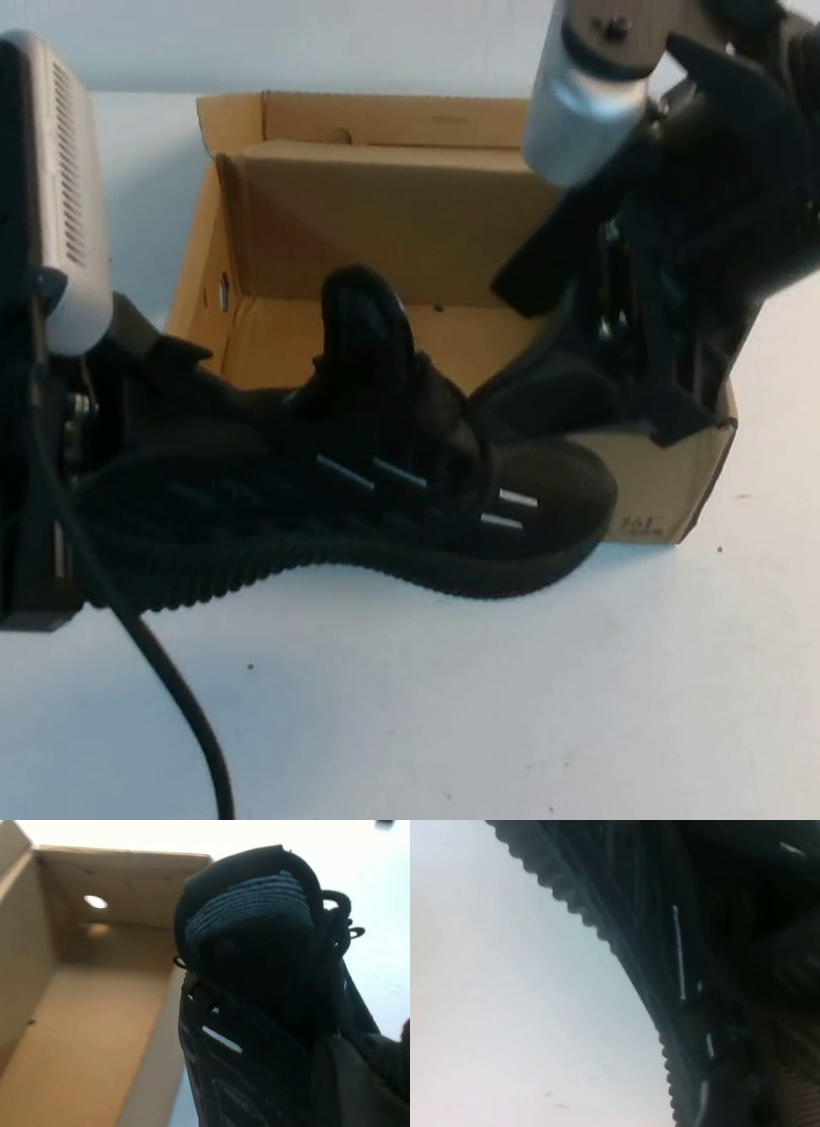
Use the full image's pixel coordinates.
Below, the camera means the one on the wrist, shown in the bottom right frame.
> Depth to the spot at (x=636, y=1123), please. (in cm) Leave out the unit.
39.6
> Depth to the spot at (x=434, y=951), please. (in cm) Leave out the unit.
44.6
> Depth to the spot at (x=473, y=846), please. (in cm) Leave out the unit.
47.2
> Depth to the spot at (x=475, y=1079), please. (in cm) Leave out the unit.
41.3
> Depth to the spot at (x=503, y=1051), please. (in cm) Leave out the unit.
41.8
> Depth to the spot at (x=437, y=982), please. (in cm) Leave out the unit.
43.8
